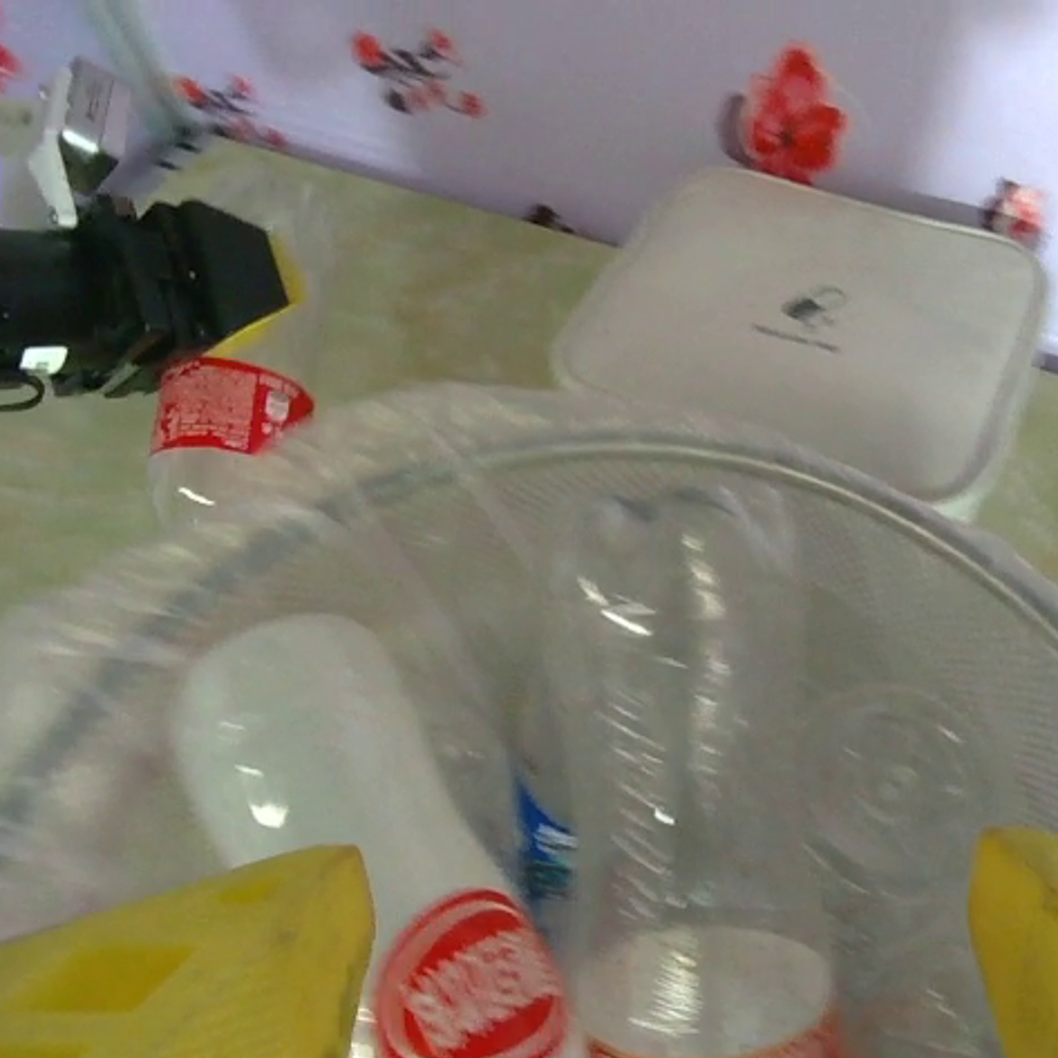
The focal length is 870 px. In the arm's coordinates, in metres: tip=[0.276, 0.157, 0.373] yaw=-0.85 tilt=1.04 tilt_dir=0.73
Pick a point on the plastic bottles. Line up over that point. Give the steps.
Plastic bottles: pixel (312, 739)
Spot straight below the gripper: (689, 1008)
Gap right in the image ≈ -0.084 m
Gap up in the image ≈ 0.055 m
Image right, in the arm's axes = (cos(yaw), sin(yaw)) = (cos(-0.85), sin(-0.85)) = (0.660, -0.751)
Image up, in the arm's axes = (-sin(yaw), cos(yaw)) = (0.751, 0.660)
Move = gap right * image right + gap up * image up = -0.084 * (0.660, -0.751) + 0.055 * (0.751, 0.660) = (-0.014, 0.099) m
Target = tip + move = (0.276, 0.157) + (-0.014, 0.099) = (0.262, 0.256) m
Length of the move = sqrt((-0.014)^2 + 0.099^2) = 0.100 m
Lined up before moving (within 0.02 m)? 0.100 >= 0.02, so no
